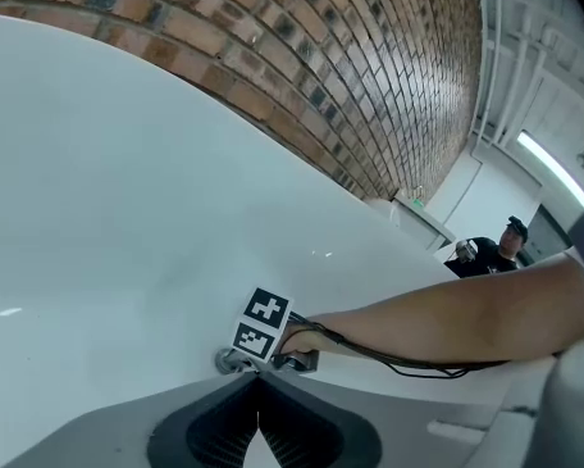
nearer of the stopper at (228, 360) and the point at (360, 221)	stopper at (228, 360)
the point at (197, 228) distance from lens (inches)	15
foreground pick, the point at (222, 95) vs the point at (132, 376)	point at (132, 376)
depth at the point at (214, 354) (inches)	13
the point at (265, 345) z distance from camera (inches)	9
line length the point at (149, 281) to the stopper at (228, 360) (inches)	9
